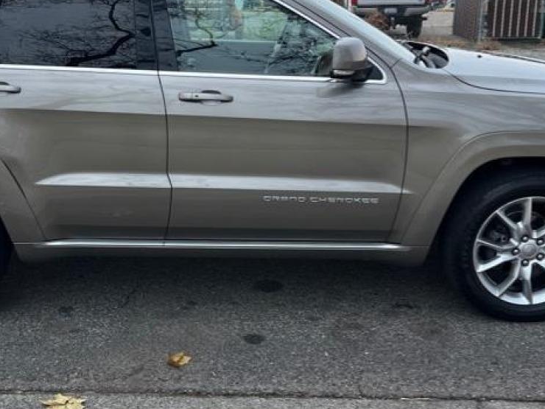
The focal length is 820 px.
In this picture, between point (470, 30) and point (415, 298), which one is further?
point (470, 30)

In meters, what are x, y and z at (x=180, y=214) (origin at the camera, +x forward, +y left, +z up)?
(4.06, 0.46, -0.05)

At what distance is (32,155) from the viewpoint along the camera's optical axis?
3938mm

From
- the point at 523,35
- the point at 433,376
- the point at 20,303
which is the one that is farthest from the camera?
the point at 523,35

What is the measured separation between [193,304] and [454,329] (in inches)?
53.9

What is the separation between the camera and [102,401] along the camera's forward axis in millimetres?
3503

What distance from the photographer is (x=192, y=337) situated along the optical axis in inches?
161

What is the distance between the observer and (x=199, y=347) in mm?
4000

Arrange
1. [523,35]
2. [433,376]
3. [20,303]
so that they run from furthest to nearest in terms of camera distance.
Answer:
[523,35]
[20,303]
[433,376]

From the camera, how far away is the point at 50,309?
440 cm

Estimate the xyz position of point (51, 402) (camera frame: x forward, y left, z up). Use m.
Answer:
(3.46, 0.93, -0.84)

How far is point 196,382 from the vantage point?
145 inches

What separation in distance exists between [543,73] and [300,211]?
4.92ft

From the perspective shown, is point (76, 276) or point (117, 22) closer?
point (117, 22)

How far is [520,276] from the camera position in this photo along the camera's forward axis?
4.28 m

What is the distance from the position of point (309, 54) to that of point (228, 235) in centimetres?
99

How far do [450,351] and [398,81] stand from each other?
1.32m

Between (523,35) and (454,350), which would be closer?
(454,350)

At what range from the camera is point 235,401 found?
353 cm

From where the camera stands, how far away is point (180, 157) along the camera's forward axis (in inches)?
157

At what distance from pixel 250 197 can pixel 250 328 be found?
2.25 feet

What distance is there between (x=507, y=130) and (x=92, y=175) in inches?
79.6

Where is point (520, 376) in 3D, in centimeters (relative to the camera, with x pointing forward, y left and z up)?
(380, -110, -77)
